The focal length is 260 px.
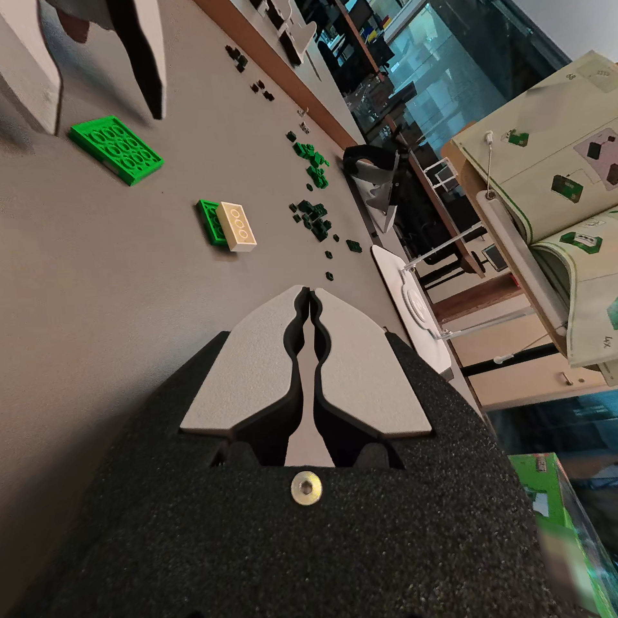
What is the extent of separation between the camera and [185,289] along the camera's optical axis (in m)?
0.144

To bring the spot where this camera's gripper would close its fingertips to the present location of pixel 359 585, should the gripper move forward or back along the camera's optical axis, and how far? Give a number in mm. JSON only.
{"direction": "back", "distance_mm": 105}

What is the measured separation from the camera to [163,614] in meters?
0.036

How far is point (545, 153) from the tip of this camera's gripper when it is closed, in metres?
0.392

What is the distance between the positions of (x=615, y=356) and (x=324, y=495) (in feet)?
1.426

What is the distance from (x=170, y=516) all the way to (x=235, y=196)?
216mm

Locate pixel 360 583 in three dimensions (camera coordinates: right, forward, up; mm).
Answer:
(8, 39, -41)

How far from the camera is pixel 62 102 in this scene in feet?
0.452

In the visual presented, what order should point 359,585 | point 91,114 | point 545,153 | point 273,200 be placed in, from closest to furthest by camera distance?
1. point 359,585
2. point 91,114
3. point 273,200
4. point 545,153

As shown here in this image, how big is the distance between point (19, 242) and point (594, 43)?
16.580 ft

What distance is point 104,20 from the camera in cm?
14.4

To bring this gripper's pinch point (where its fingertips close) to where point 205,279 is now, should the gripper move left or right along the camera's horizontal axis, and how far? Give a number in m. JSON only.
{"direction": "left", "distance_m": 0.063}

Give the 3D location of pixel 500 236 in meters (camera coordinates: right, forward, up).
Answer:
(0.259, 0.352, 0.098)

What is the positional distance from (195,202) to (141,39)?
8.3cm

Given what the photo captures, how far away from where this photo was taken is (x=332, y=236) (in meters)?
0.329

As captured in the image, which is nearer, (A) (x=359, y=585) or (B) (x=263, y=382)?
(A) (x=359, y=585)

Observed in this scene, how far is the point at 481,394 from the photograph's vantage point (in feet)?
10.873

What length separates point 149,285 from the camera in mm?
130

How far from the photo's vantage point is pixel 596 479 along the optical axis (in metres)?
2.483

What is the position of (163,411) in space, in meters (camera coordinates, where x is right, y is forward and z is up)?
(-0.038, 0.067, -0.026)

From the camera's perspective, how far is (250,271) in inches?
7.47

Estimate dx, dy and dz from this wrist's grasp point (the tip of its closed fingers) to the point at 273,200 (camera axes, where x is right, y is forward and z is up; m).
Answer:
(-0.035, 0.116, 0.099)

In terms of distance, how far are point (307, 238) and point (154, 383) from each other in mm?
207

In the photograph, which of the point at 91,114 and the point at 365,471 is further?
the point at 91,114

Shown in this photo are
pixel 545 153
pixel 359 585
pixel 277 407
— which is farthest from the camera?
pixel 545 153

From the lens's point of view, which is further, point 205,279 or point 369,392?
point 205,279

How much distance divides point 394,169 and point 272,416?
0.531 metres
